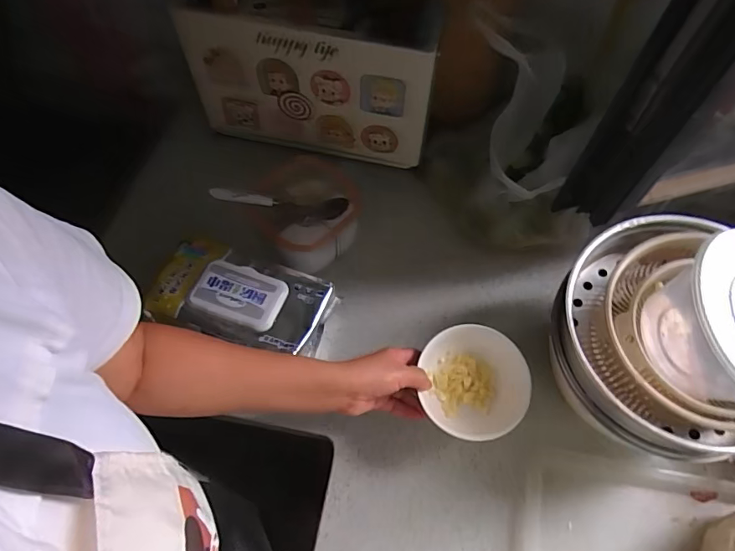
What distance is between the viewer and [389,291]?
68.9 cm

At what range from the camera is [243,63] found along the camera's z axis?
0.65 meters

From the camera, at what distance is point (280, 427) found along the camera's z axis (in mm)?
590

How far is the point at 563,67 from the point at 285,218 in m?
0.41

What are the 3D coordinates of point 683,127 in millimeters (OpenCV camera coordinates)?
(300, -140, 436)

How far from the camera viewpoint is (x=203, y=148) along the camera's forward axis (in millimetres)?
858

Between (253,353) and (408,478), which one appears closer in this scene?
(253,353)

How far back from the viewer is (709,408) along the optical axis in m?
0.43

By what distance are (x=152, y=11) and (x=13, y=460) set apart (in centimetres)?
72.8

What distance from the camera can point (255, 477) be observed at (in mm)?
836

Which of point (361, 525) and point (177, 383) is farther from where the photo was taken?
point (361, 525)

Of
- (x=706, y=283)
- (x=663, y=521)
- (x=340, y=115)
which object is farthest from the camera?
(x=340, y=115)

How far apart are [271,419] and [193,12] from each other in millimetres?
516

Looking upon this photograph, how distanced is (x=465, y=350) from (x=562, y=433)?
172 millimetres

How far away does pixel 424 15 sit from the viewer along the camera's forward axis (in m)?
0.55

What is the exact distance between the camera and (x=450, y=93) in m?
0.71

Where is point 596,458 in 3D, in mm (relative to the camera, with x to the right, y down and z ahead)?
(284, 227, 562)

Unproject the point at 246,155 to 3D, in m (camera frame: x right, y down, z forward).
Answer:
(-0.211, -0.209, 0.837)

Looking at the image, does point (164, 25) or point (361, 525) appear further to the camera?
point (164, 25)

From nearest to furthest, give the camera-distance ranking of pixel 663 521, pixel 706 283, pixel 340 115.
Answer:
pixel 706 283
pixel 663 521
pixel 340 115

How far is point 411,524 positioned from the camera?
1.766ft

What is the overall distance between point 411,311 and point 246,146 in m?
0.42

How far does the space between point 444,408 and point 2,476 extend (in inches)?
16.87
